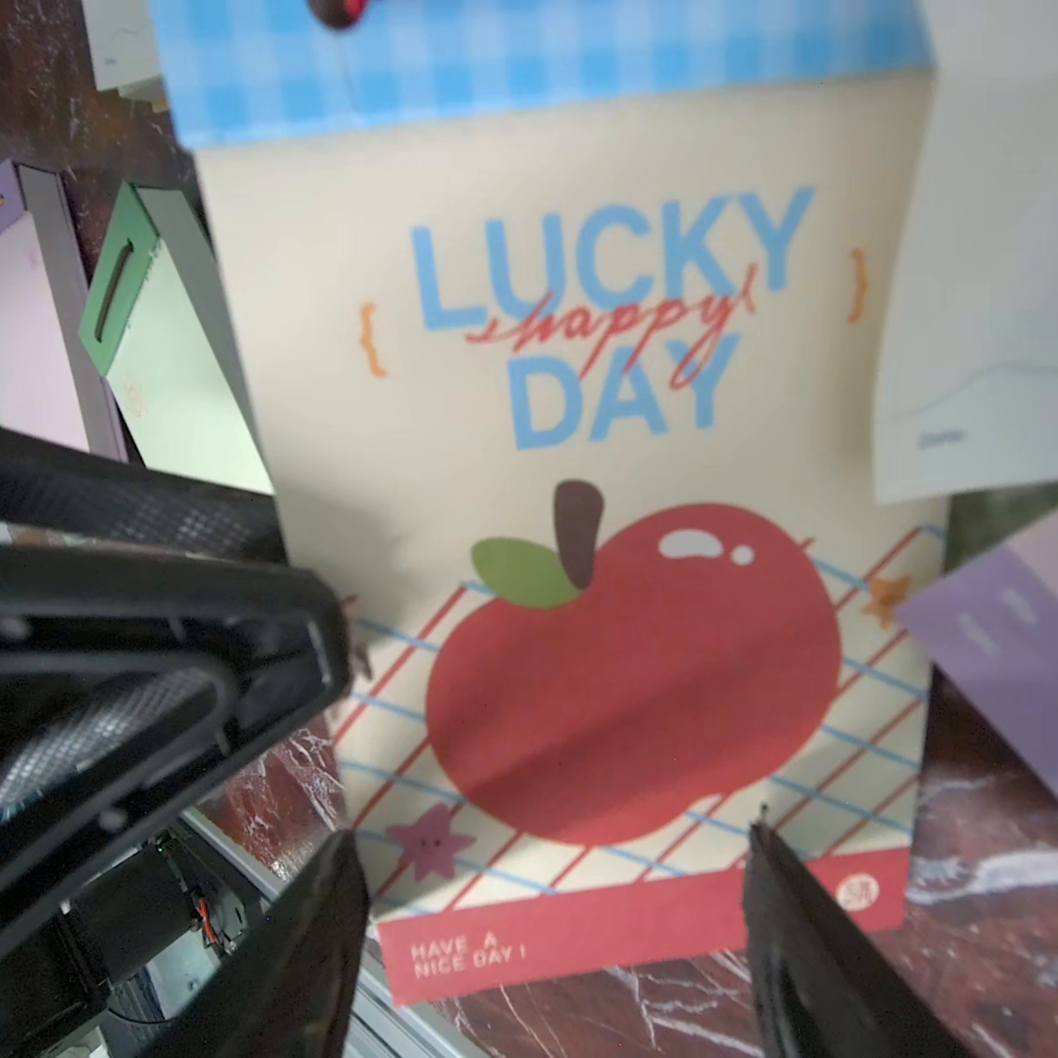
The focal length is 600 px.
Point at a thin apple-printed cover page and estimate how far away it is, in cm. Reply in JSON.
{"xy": [559, 343], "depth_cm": 7.1}
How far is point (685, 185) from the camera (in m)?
0.07
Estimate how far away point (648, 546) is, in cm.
8.0
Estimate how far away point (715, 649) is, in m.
0.09
